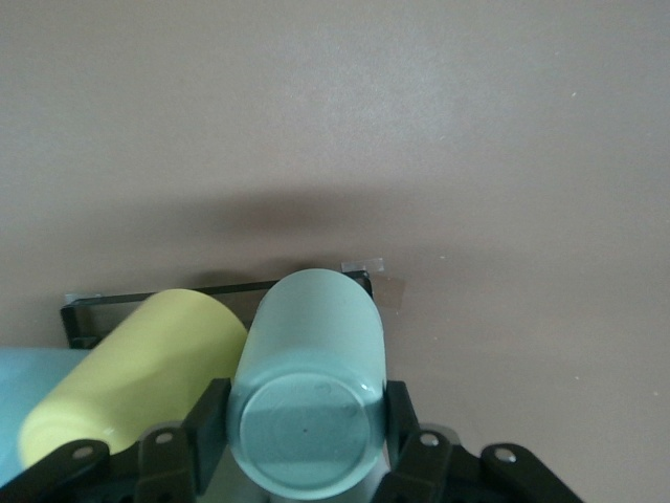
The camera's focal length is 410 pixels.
The pale mint-green cup vs the spot at x=479, y=130, which is nearer the lens? the pale mint-green cup
